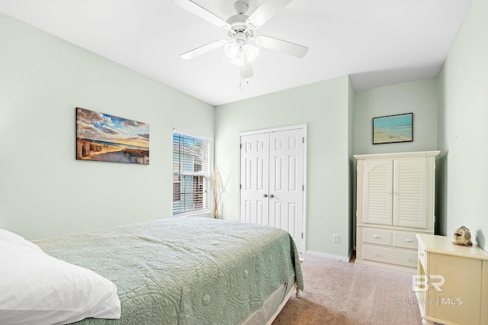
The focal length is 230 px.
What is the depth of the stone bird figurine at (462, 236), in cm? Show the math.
Edge pixels: (462, 225), (462, 245)
Actual size ≈ 16.1 cm
Apparent size = 245 − 225 = 20 px
Depth = focal length × actual size / apparent size = 230 × 16.1 / 20 = 185.2 cm
